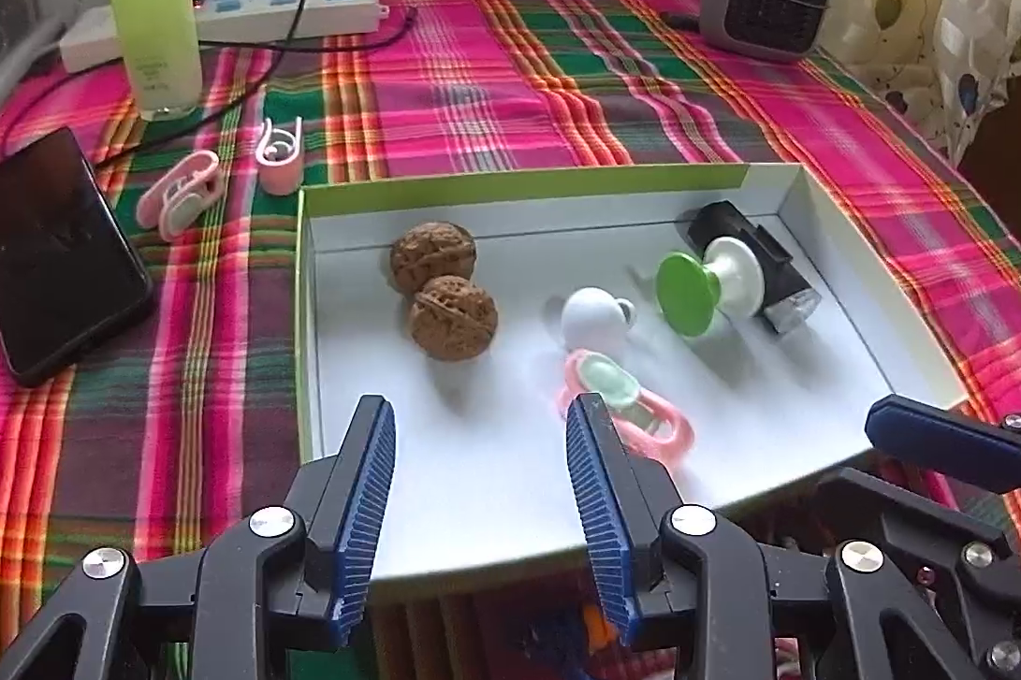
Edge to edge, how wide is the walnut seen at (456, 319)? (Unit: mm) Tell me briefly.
Maybe 30 mm.
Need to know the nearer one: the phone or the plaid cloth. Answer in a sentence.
The phone is nearer the lens.
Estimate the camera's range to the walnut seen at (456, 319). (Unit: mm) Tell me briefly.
About 190 mm.
